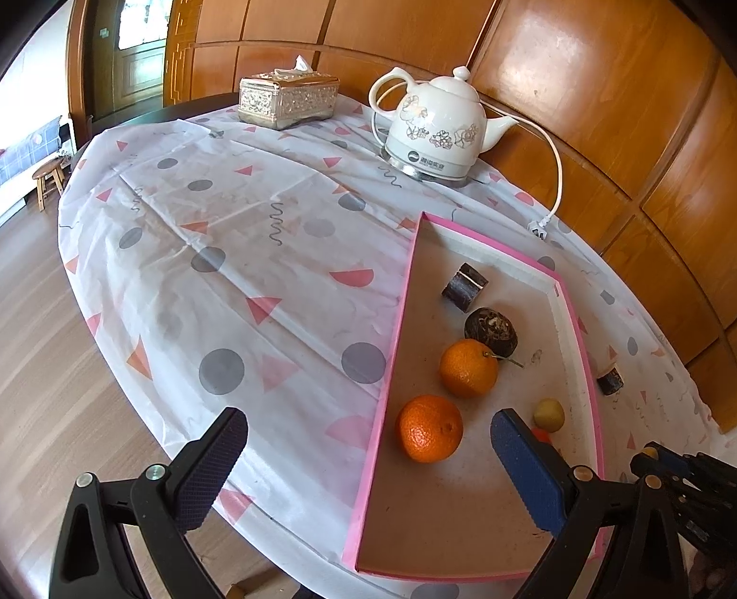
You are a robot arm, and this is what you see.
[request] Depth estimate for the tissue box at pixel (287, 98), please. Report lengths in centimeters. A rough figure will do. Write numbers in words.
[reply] forty-two centimetres
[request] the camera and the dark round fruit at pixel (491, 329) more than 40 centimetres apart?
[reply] no
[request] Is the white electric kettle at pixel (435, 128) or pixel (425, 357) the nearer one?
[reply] pixel (425, 357)
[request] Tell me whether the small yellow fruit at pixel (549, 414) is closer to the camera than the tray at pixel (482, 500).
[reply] no
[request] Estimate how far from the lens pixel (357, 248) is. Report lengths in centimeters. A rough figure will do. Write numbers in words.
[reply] twenty-eight centimetres
